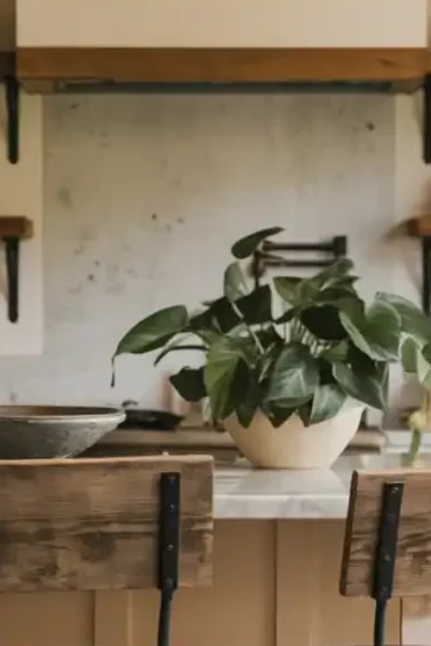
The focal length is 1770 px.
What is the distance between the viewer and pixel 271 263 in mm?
5439

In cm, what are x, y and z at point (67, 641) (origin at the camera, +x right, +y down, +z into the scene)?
(-26, 55, 305)

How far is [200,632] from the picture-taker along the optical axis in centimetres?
307

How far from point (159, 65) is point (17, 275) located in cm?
85

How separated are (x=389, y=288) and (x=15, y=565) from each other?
3266 millimetres

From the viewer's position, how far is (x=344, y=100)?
5.51 m

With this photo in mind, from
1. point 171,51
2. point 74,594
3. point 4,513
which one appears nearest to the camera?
point 4,513

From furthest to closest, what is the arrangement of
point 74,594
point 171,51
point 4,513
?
point 171,51 > point 74,594 > point 4,513

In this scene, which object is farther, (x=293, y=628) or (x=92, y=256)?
(x=92, y=256)

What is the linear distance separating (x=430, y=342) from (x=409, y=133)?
2.52m

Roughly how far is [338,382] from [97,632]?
0.61 metres

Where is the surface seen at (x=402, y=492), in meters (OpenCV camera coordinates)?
(0.26, 0.23, 2.44)

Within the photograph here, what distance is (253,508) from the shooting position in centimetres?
271

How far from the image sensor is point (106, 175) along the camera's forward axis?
17.9 feet

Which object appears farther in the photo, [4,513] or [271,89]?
[271,89]

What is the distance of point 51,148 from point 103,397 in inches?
30.8

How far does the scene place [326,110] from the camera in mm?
5508

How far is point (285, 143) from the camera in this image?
551 centimetres

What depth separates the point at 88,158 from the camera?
5.47 meters

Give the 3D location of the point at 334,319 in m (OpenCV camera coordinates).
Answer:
(0.21, -0.01, 3.09)

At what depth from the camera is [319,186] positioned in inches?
217

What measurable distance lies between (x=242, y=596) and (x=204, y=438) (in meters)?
1.59
